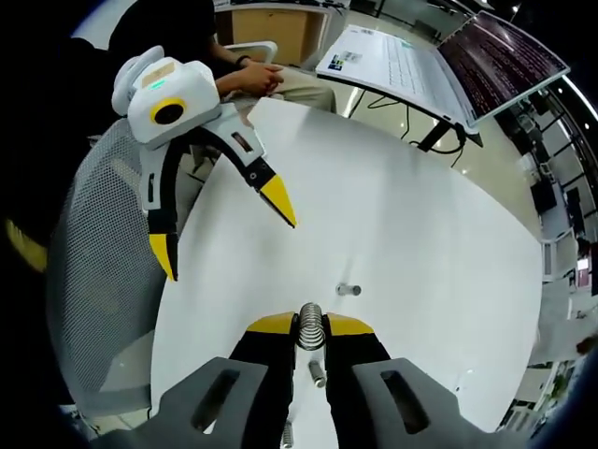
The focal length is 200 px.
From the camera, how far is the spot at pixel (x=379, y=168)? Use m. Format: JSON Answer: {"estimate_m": 0.324}
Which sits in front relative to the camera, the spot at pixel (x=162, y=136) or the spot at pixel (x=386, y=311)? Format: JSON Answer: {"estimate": "spot at pixel (x=162, y=136)"}
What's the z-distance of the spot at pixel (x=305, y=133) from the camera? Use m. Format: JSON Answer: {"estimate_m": 0.327}
